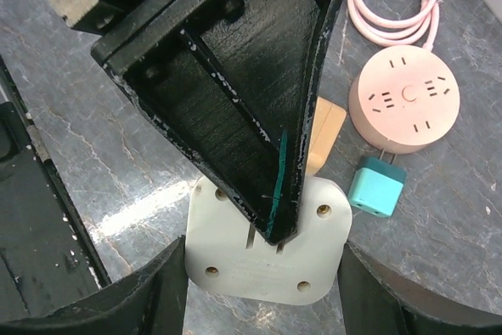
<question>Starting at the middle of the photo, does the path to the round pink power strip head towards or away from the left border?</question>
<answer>away from</answer>
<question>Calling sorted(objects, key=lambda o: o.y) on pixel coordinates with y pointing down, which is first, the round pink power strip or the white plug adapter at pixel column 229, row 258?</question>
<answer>the round pink power strip</answer>
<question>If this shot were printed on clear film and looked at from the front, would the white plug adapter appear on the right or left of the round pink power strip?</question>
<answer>left</answer>
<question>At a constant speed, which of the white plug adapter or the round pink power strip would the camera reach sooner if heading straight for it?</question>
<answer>the white plug adapter</answer>
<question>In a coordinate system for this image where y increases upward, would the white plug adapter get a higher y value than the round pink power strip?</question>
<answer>no</answer>
